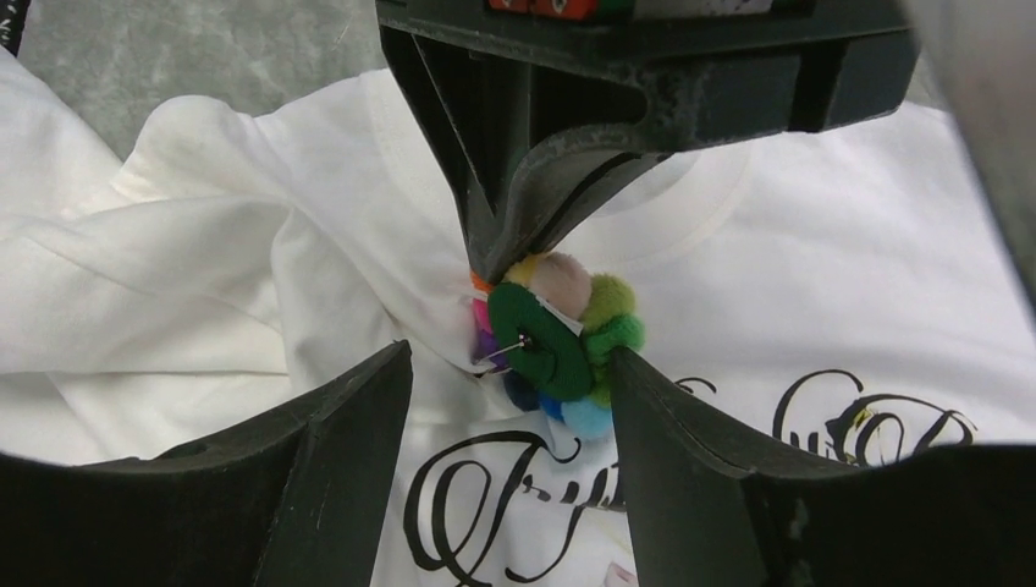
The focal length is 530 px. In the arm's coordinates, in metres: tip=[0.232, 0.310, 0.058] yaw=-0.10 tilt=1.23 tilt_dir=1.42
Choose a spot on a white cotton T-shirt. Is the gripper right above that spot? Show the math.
White cotton T-shirt: at (183, 270)
Spot straight below the gripper: (499, 377)
Offset right in the image ≈ -0.100 m
Offset up in the image ≈ 0.028 m
Image right, in the arm's axes = (cos(yaw), sin(yaw)) = (cos(-0.10), sin(-0.10)) = (0.995, -0.100)
Image up, in the arm's axes = (-sin(yaw), cos(yaw)) = (0.100, 0.995)
Move = offset right × image right + offset up × image up = -0.100 × (0.995, -0.100) + 0.028 × (0.100, 0.995) = (-0.097, 0.038) m
New position = tip + move = (0.232, 0.310) + (-0.097, 0.038) = (0.135, 0.348) m
Length of the move = √((-0.097)² + 0.038²) = 0.104 m
Lined up (within 0.02 m)? 0.104 ≥ 0.02, so no
